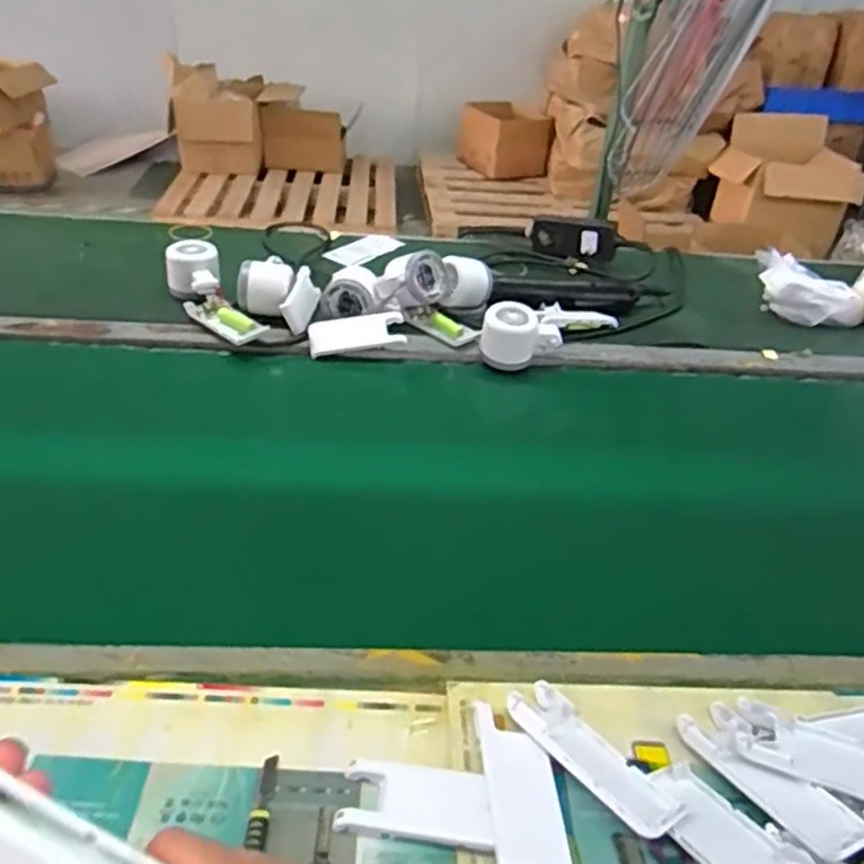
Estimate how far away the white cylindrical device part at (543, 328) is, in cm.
86.3
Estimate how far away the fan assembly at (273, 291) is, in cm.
86.5
